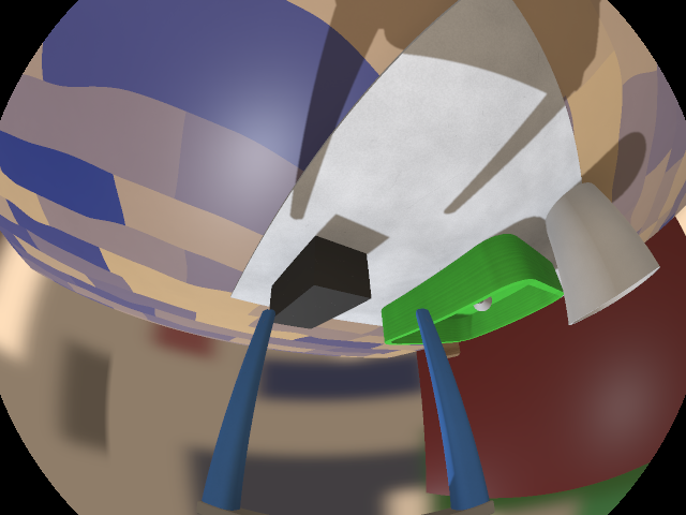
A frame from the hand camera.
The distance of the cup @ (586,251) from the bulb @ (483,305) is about 142 millimeters.
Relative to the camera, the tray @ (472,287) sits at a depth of 152 millimeters.
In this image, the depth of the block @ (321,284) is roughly 124 millimeters.
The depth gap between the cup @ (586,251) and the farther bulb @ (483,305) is 130 millimeters.
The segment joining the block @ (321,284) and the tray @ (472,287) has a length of 112 millimeters.
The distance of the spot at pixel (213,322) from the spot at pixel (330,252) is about 278 millimeters.
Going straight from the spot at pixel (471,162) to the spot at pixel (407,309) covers 156 millimeters.
